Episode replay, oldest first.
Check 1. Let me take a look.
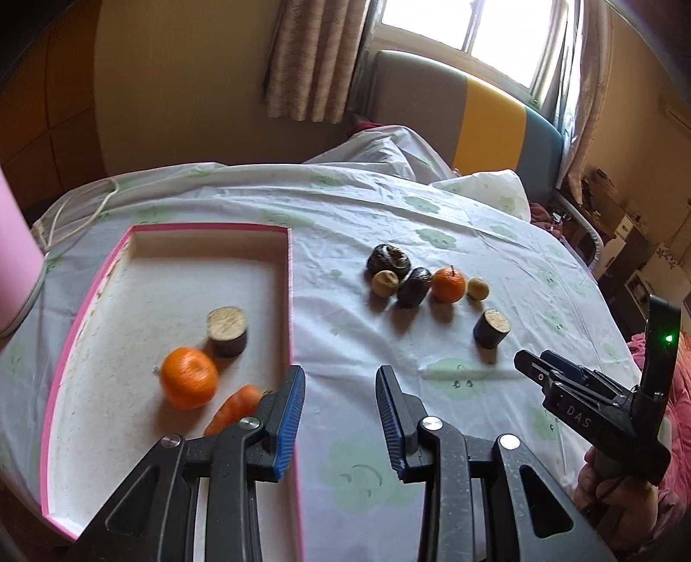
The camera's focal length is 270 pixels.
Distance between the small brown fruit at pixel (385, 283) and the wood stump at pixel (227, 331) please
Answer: 149 mm or so.
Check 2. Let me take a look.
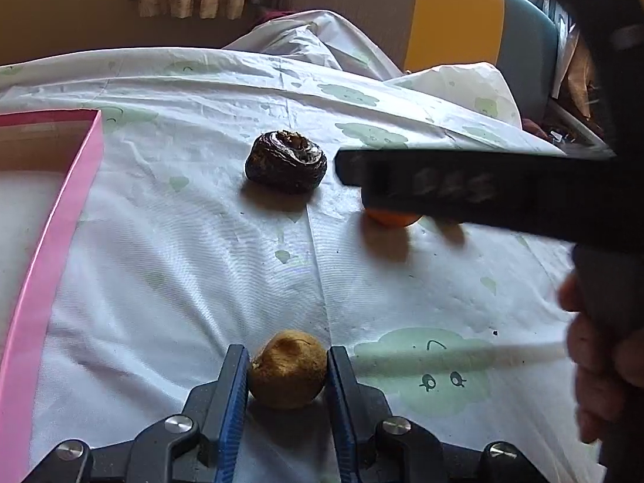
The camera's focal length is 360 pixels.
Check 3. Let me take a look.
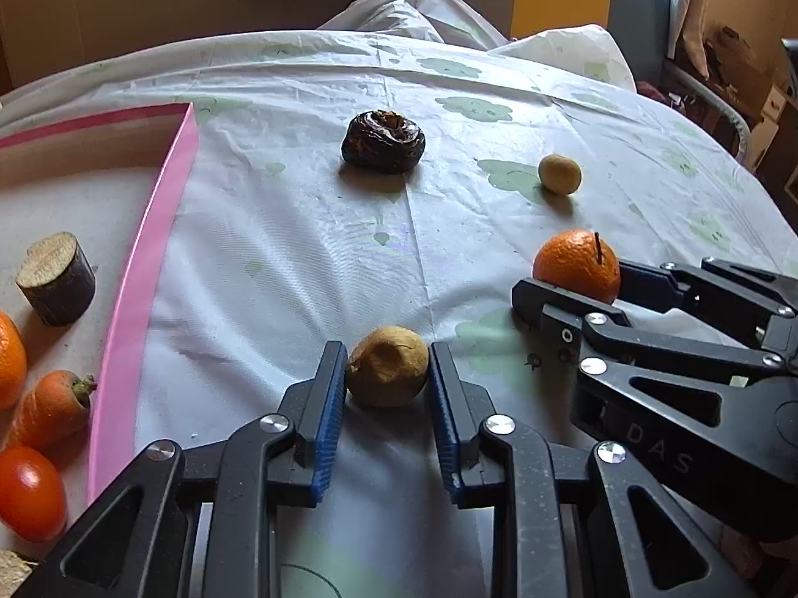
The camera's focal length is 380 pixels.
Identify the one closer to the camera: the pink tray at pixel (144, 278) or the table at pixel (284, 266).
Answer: Going with the pink tray.
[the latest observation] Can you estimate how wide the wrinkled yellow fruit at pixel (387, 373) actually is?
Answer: About 24 mm.
